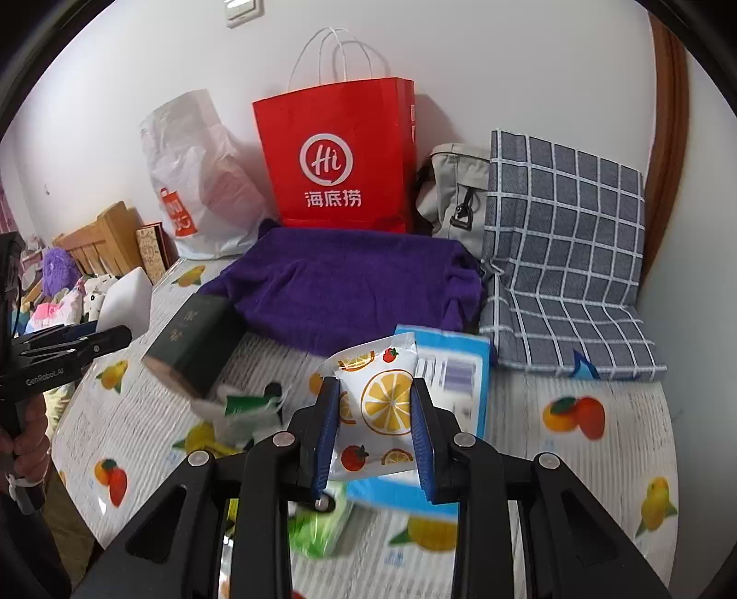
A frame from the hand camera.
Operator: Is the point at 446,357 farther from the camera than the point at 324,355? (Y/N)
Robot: N
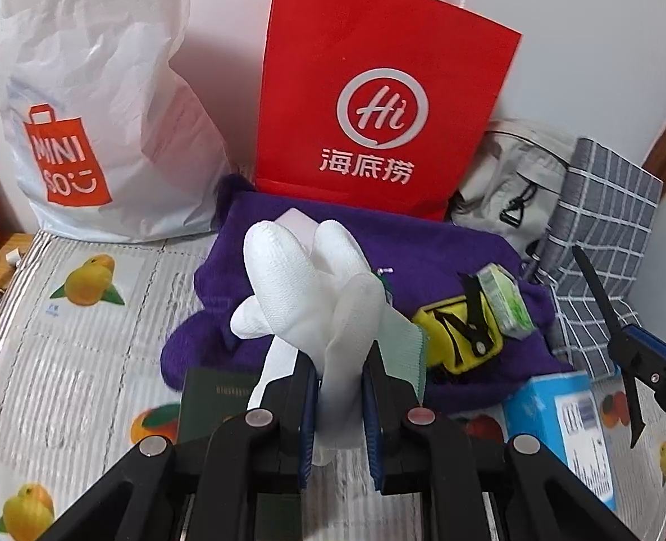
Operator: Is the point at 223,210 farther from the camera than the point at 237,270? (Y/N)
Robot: Y
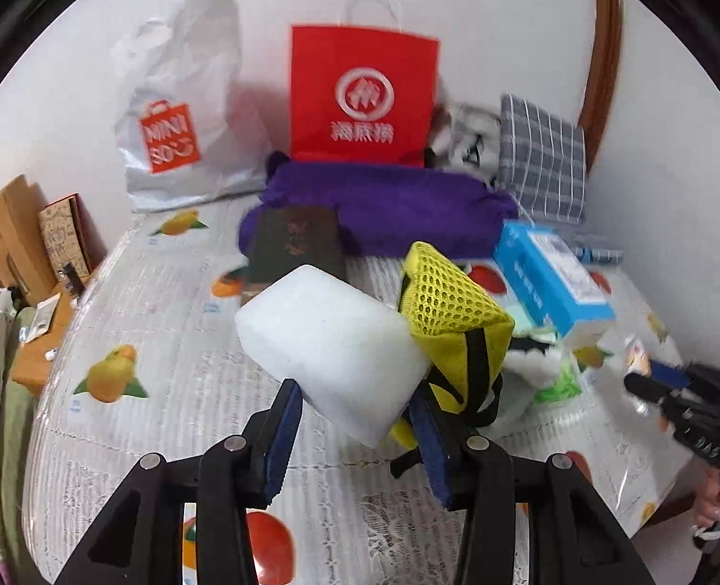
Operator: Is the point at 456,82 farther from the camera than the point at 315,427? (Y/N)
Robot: Y
